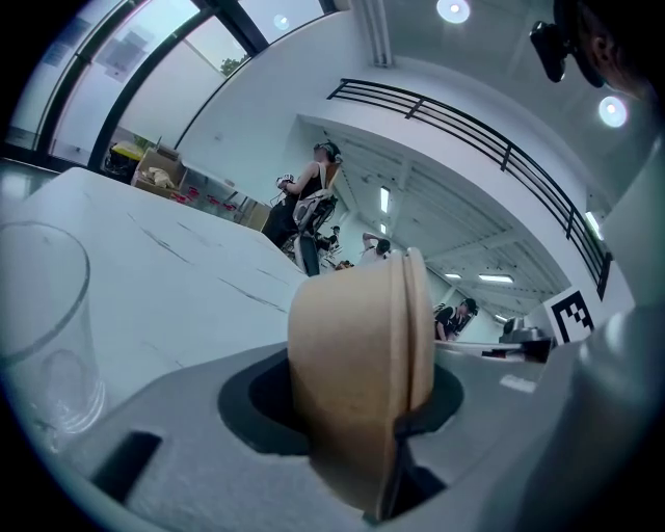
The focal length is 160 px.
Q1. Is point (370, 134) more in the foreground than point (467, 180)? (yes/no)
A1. no

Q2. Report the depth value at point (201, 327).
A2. 0.14 m or so.

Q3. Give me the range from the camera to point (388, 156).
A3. I'd say 2.27 m.

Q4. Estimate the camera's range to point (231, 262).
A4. 0.30 m or so.

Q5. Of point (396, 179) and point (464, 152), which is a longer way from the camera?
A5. The more distant is point (396, 179).

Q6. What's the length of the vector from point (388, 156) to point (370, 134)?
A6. About 0.70 m, straight-line.

